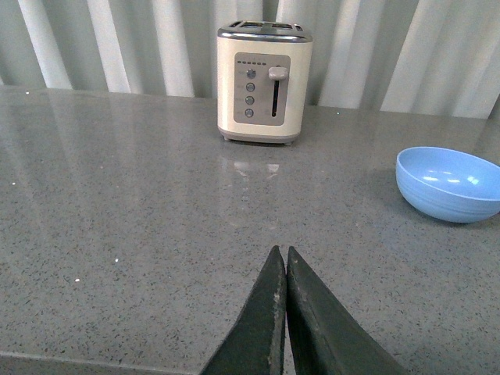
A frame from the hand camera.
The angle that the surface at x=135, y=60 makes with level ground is 89°.
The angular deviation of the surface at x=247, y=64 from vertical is 2°.
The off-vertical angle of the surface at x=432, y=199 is 17°.
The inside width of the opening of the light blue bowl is 12.7 cm.
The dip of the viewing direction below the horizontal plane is 31°.
